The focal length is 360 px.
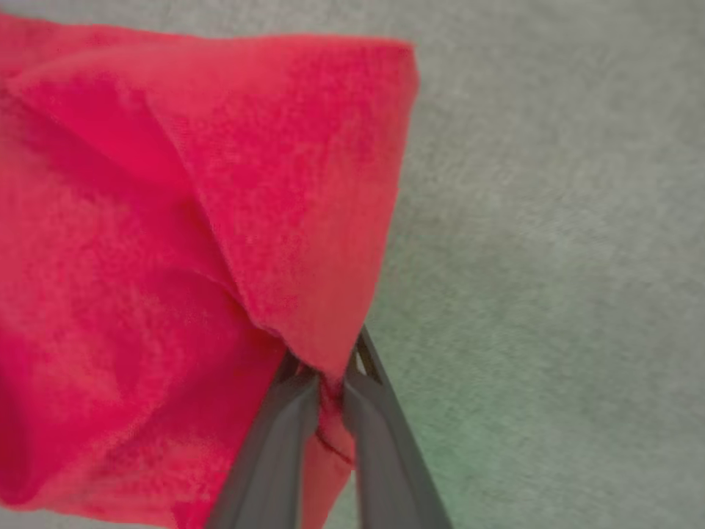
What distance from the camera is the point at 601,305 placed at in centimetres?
11.5

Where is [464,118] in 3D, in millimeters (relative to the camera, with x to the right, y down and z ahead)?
(35, -46, 115)

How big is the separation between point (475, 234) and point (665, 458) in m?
0.10

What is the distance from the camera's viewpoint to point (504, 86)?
11.6 cm

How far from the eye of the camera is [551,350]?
11.5 centimetres

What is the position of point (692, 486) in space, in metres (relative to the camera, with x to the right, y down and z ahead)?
(0.112, 0.073, 0.118)

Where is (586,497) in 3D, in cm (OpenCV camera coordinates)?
(7.6, 7.5, 11.7)

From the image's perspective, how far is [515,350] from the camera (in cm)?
11.5

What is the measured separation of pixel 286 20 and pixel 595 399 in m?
0.16

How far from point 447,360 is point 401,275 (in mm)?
30

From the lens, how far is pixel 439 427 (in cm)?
11.6

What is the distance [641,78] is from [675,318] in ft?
0.25

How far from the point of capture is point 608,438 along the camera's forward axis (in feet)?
0.38

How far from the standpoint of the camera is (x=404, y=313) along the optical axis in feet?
0.38

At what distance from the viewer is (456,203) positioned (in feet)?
0.38

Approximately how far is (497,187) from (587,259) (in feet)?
0.12

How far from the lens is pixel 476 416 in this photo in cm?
11.6

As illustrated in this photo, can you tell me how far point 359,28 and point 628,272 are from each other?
0.376 ft
